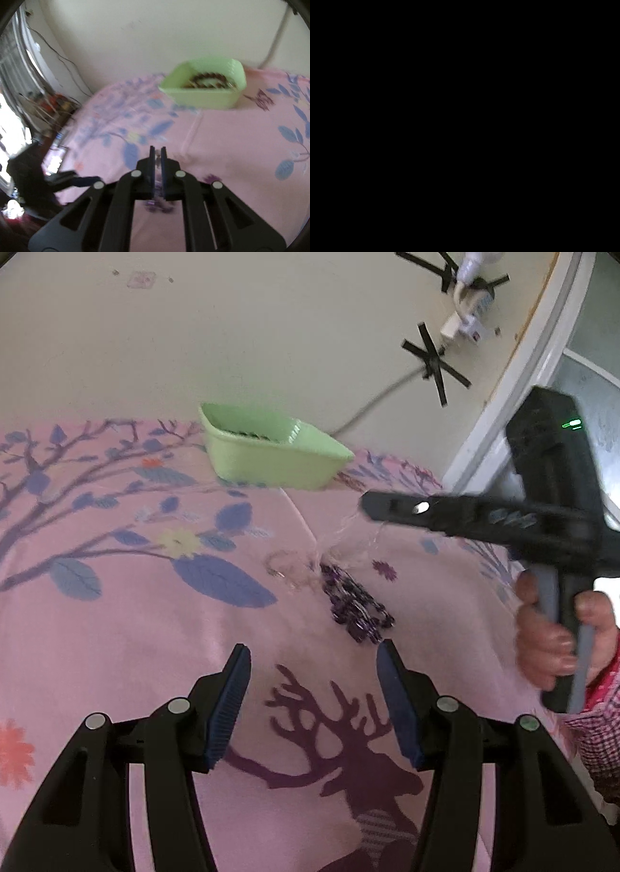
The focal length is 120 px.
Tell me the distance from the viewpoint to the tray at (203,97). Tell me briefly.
19.1 cm, roughly.
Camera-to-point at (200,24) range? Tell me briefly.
Depth: 21.2 cm.
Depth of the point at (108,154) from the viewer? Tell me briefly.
Maybe 23.9 cm.
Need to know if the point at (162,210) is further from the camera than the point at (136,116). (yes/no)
No
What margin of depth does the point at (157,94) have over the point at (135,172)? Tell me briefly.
Estimated 25.0 cm.
